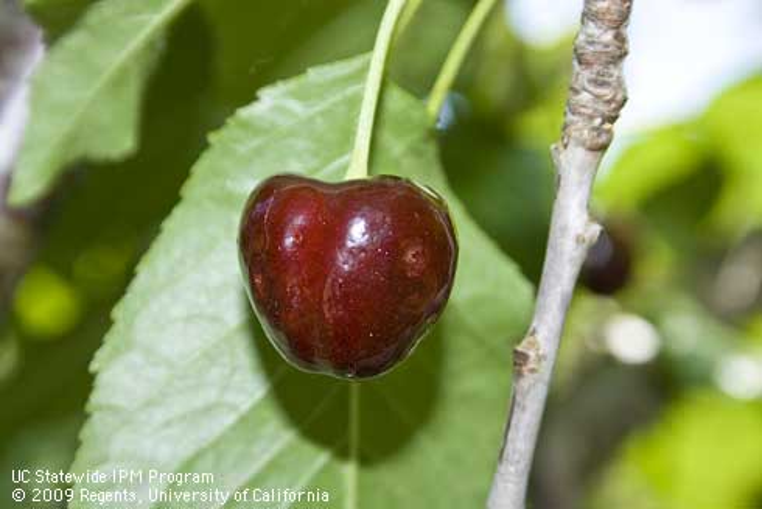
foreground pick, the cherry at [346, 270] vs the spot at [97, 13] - The cherry at [346, 270].
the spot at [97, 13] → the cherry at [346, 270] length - 5.6 cm.
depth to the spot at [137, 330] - 22.4 cm.
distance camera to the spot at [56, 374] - 28.4 cm.
